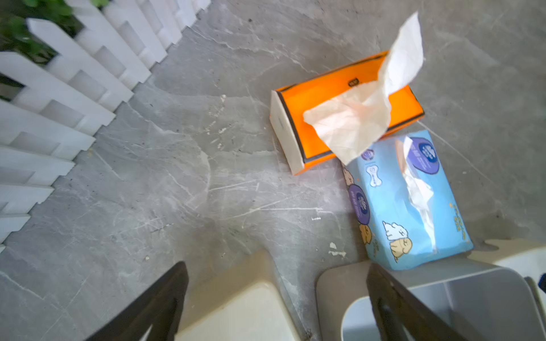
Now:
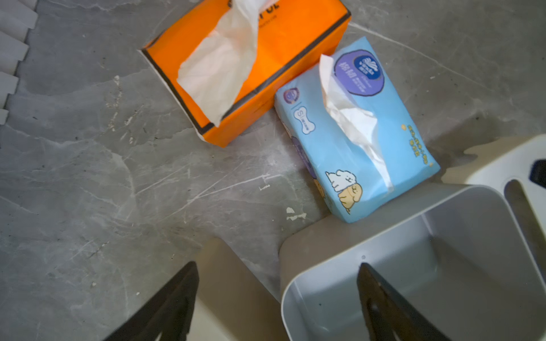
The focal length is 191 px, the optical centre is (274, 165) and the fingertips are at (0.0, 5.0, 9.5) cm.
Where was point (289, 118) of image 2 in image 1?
[360, 170]
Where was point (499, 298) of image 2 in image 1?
out of view
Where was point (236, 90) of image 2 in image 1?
[364, 146]
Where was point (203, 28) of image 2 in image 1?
[327, 93]
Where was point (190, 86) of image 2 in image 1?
[320, 130]
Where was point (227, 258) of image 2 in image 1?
[270, 272]
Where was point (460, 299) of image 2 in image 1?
out of view
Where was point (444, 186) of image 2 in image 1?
[476, 263]
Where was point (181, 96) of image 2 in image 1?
[298, 131]
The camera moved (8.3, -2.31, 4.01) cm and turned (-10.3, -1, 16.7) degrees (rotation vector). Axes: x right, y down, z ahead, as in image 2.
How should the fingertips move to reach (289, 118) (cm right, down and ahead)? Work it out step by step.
In image 1: (360, 170)
Lens distortion: small
With the camera's turn undone = (360, 170) rotated by (10.3, 1, -16.7) degrees = (359, 109)
Disparity in x = 359 - 289 = 70 px
Pixels from centre = 359 - 274 = 85 px
Depth = (focal length * move right - pixels from centre * move ahead) / disparity = (191 * 8.3 - 85 * 4.01) / 70 = (1585.3 - 340.85) / 70 = 1244.45 / 70 = 17.8 cm
Right of the camera ≈ 1.5 cm
Down from the camera ≈ -4.2 cm
From the fingertips = (right, down, depth) - fingertips = (1.5, -4.2, 17.8) - (0.0, 5.0, 9.5) = (1.5, -9.2, 8.3) cm
Between the fingers? no
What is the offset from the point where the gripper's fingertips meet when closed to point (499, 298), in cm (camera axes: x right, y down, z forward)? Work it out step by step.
In image 1: out of view, so can't triangulate
Depth ≈ 16.9 cm
Right of the camera ≈ 20.1 cm
Down from the camera ≈ 11.1 cm
From the fingertips = (right, down, depth) - fingertips = (20.1, 11.1, 16.9) - (0.0, 5.0, 9.5) = (20.1, 6.1, 7.4) cm
Between the fingers? no
